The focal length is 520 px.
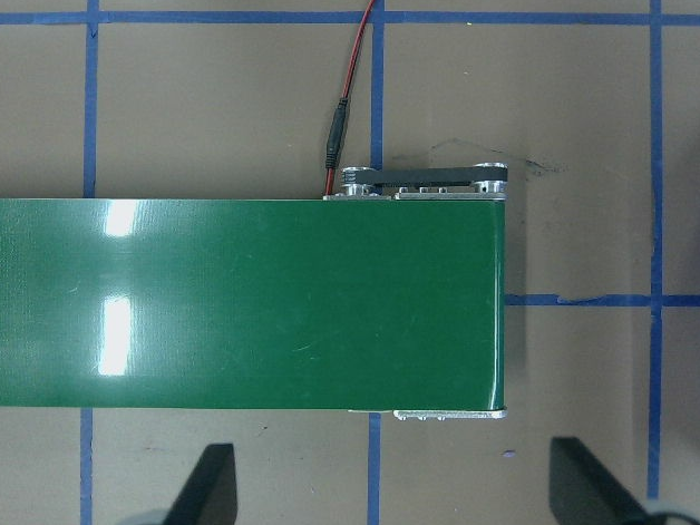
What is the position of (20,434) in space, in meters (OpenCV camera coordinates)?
(-0.280, 0.146, 0.439)

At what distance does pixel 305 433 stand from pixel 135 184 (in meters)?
0.26

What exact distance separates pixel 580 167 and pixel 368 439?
11.51 inches

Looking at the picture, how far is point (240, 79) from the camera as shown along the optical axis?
43.5cm

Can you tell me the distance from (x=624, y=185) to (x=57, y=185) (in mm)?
480

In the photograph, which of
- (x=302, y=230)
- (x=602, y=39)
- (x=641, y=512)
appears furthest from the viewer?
(x=602, y=39)

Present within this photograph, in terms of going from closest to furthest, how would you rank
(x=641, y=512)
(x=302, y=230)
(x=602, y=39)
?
(x=641, y=512), (x=302, y=230), (x=602, y=39)

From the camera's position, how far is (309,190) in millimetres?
435

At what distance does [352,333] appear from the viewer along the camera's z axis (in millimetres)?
371

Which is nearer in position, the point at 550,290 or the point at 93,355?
the point at 93,355

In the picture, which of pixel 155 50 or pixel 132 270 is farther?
pixel 155 50

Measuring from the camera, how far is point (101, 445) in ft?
1.44

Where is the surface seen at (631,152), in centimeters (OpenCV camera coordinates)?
(23.9, -9.4, 43.4)

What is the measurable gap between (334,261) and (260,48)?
0.662 feet

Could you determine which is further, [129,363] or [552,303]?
[552,303]

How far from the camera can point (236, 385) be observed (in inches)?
14.57

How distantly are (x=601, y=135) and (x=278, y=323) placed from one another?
1.022 feet

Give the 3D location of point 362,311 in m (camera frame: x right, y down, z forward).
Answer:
(0.009, 0.035, 0.371)

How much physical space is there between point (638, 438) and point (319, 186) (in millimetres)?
346

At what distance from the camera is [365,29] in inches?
17.07

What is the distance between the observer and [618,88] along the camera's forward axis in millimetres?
433

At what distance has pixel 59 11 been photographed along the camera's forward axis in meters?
0.43

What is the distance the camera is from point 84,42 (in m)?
0.43
